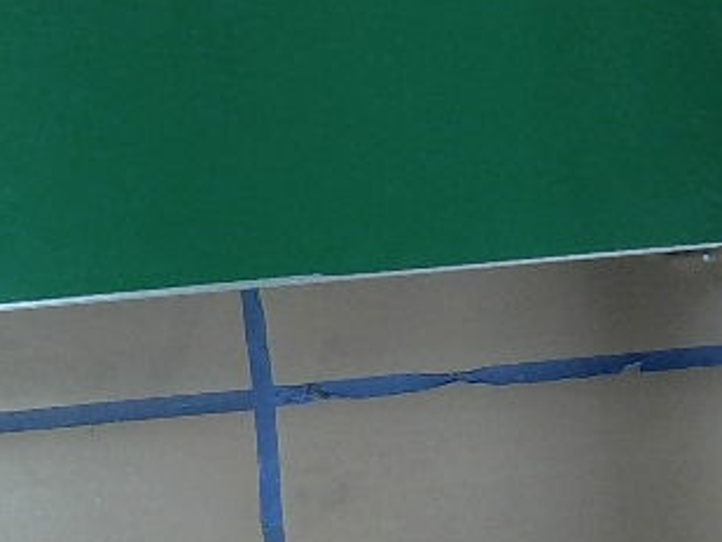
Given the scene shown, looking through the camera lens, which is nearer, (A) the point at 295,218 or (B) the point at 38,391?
(A) the point at 295,218

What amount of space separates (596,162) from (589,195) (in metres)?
0.014

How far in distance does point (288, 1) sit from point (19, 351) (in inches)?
7.99

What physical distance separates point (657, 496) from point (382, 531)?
0.136m

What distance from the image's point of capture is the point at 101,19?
44.5cm

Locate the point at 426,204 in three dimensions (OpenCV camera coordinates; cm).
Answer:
(2.6, -2.7, 45.6)

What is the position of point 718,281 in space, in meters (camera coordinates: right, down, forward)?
(0.172, 0.006, 0.552)

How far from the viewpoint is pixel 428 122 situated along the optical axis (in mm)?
461

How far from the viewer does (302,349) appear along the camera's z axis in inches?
20.51

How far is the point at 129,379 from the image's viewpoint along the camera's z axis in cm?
50.8

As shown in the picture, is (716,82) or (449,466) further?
(449,466)

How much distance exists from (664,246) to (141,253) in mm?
216

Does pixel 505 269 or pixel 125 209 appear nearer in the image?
pixel 125 209

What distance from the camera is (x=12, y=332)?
50.1 cm

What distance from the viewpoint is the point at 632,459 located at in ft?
1.773

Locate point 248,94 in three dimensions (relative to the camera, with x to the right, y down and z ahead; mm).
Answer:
(-46, -72, 451)

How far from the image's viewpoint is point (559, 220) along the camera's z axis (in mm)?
464

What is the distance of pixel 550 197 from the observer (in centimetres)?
46.4

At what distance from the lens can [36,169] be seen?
43.5 cm

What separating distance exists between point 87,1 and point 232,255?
0.392 feet

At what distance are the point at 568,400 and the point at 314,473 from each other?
5.07 inches

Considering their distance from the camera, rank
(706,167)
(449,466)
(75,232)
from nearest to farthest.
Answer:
1. (75,232)
2. (706,167)
3. (449,466)

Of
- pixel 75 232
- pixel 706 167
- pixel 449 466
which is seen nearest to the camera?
pixel 75 232
